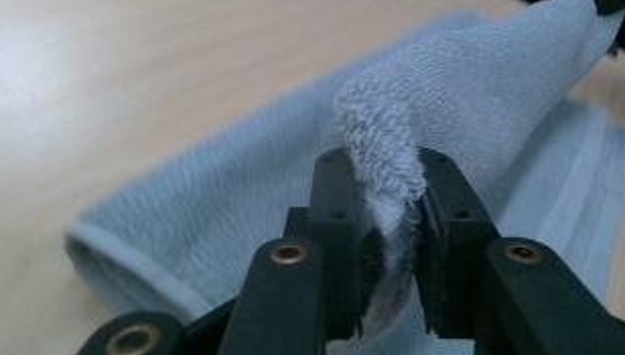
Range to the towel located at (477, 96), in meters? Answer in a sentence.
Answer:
Seen from the camera, the towel located at (477, 96) lies at a depth of 0.164 m.
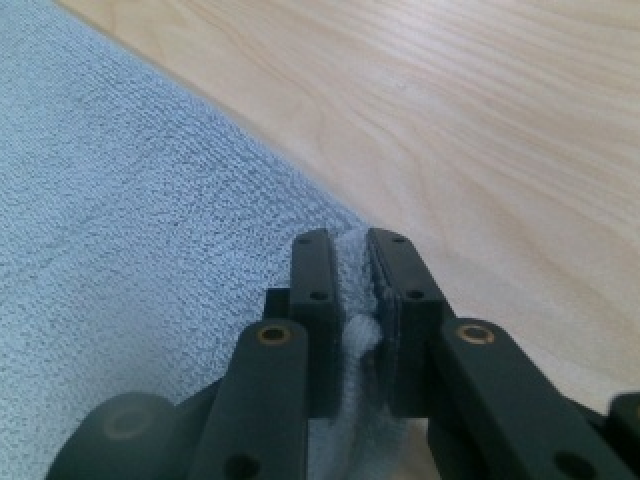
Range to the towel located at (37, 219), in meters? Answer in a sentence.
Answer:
Seen from the camera, the towel located at (37, 219) lies at a depth of 0.140 m.
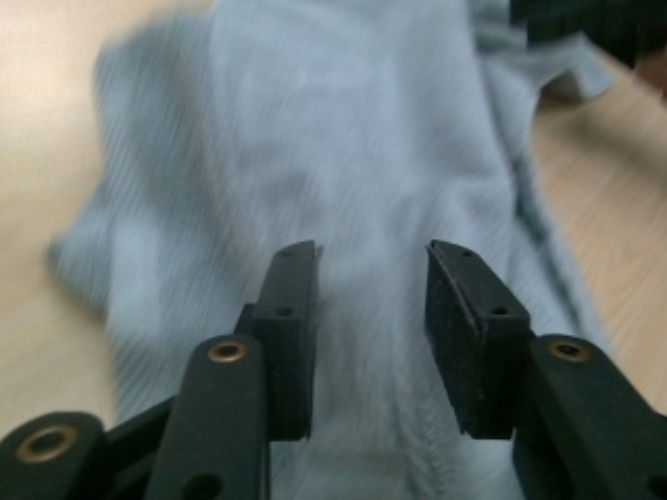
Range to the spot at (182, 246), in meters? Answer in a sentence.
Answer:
Seen from the camera, the spot at (182, 246) lies at a depth of 0.160 m.
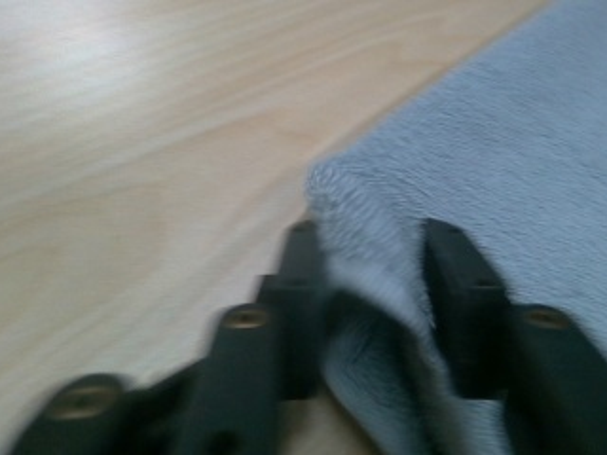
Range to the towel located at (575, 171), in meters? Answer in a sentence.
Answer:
Seen from the camera, the towel located at (575, 171) lies at a depth of 0.147 m.
